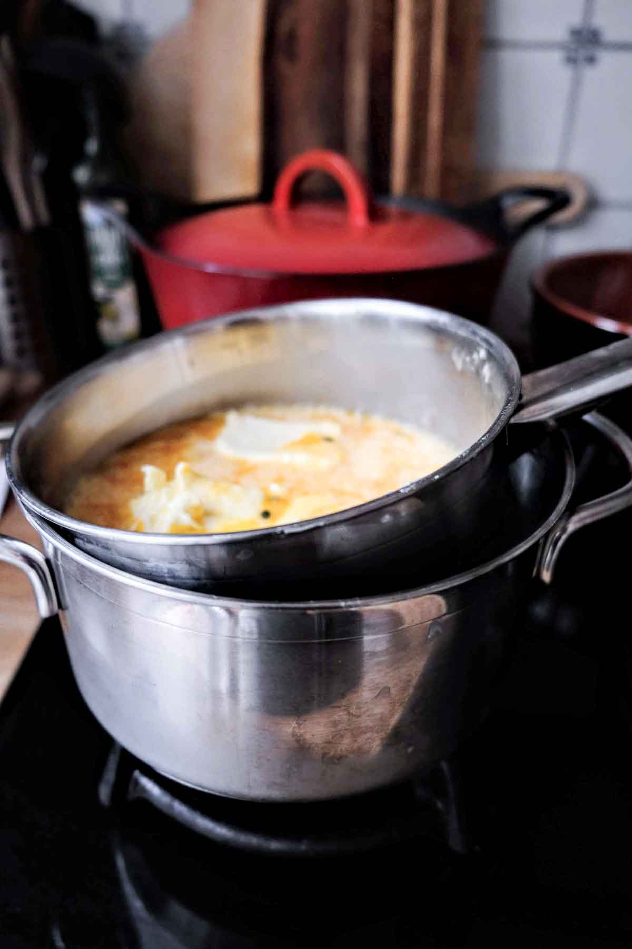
From end to end, how long is the saucepan rim near (322, 604) in centimetres?
19.7
please estimate depth for the saucepan rim near (322, 604)
[centimetres]
42.8
